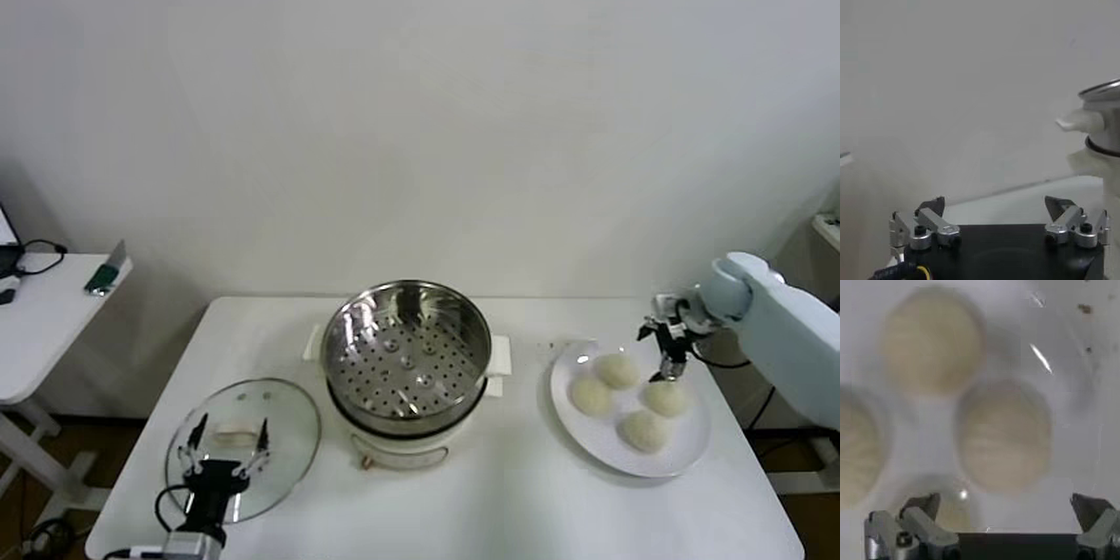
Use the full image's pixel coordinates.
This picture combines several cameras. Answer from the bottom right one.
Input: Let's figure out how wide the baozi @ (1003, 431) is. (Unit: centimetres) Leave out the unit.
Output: 8.5
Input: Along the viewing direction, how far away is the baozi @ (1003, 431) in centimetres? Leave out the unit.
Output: 29.7
